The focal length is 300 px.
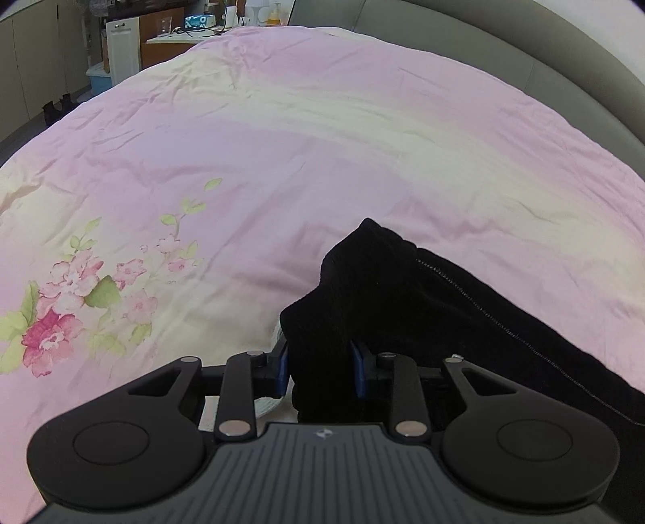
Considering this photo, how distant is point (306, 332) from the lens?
130mm

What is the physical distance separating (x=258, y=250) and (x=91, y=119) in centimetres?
41.8

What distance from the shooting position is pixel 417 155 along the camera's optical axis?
42.7 centimetres

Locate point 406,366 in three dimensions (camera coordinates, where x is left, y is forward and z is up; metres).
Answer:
(-0.028, 0.092, -0.033)

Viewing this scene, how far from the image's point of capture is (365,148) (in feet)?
1.353

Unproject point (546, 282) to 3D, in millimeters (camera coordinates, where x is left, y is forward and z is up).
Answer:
(-308, 325, -22)

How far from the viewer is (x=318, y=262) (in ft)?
0.937

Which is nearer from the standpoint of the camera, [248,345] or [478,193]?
[248,345]

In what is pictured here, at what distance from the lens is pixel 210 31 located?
0.985 m

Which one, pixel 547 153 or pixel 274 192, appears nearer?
pixel 274 192

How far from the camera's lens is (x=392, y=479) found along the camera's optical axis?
45 mm

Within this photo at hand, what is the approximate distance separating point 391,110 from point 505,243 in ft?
1.035

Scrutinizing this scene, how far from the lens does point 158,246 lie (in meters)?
0.261

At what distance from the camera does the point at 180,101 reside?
427mm

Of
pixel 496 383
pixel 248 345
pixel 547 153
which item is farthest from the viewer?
pixel 547 153

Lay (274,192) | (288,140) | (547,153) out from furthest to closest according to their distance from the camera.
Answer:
(547,153)
(288,140)
(274,192)

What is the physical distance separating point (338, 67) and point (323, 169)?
355mm

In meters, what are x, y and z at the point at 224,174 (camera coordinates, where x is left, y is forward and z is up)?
(0.116, 0.332, 0.109)

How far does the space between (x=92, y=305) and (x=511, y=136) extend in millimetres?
739

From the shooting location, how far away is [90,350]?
186mm

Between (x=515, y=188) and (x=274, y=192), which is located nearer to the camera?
(x=274, y=192)

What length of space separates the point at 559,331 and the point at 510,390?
1.067 ft

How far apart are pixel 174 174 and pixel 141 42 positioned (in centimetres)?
137.3
